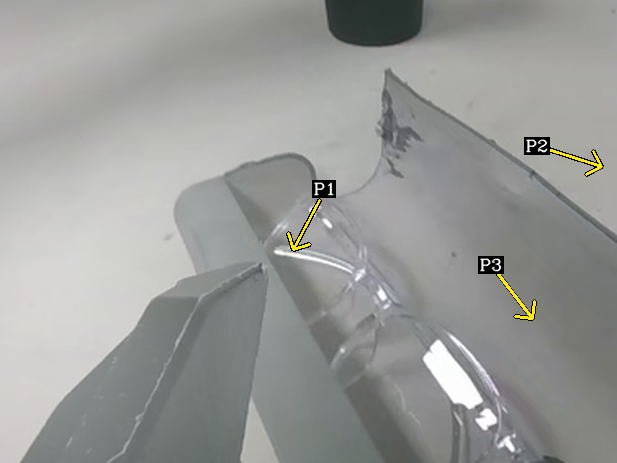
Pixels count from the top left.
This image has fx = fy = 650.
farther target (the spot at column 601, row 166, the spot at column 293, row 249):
The spot at column 601, row 166.
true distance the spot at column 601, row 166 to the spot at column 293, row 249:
14 cm.
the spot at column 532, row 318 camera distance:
20 cm.
